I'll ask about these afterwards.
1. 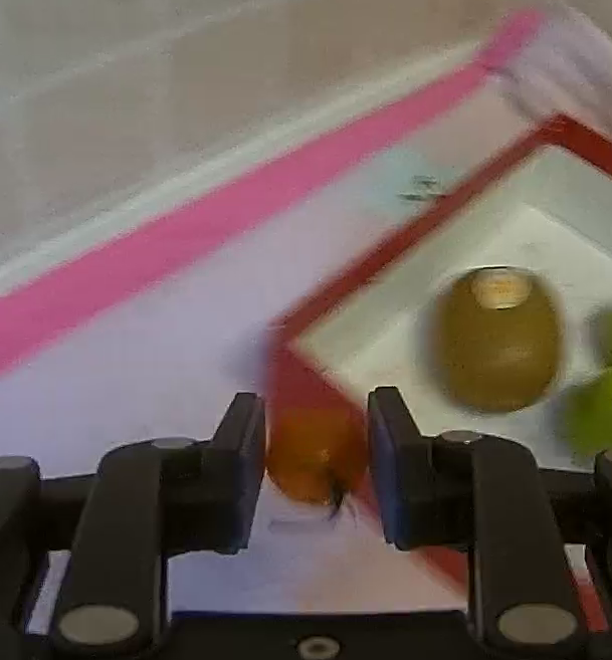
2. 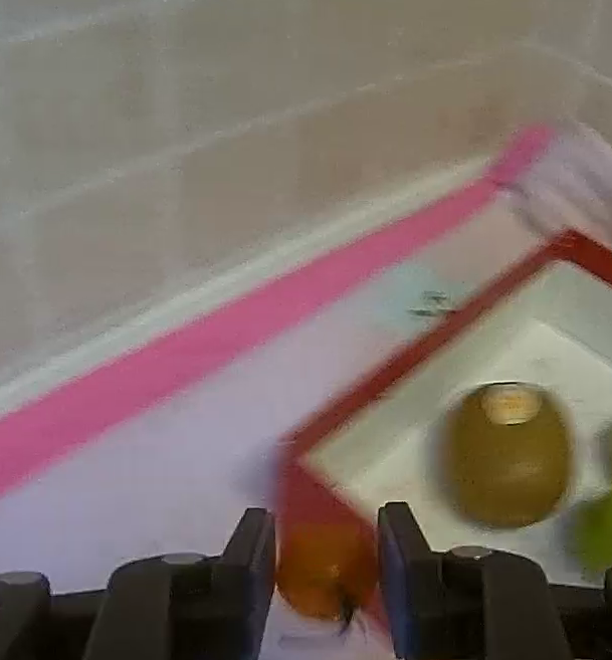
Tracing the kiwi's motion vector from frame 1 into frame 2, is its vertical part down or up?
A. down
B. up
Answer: A
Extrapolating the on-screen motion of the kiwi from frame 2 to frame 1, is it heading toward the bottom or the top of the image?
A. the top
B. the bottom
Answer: A
